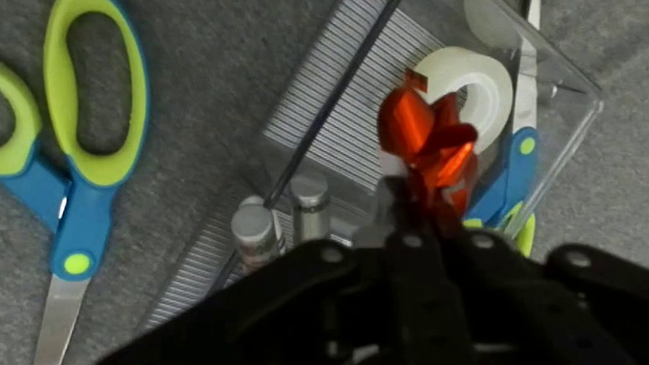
Where along the depth axis is point [216, 257], counting from the camera? Tell me briefly.
I'd say 0.285 m.
Checking: how far is point [608, 230] from my camera right now? Tell me briefly.
Looks like 0.411 m.
Which of these two is further from the camera: point [19, 24], point [214, 221]? Tell me briefly.
I'd go with point [214, 221].
Checking: how far is point [639, 103] from my camera right now? Tell me briefly.
Maybe 0.371 m.
Length of the straight line joining point [435, 282] and point [19, 24]? Tell me briefly.
Close to 0.179 m.
How far into the scene is point [435, 282], counting from the camera? Tell me briefly.
Its depth is about 0.106 m.
Need depth of point [595, 281] from the camera. Tell me briefly.
Its depth is about 0.115 m.
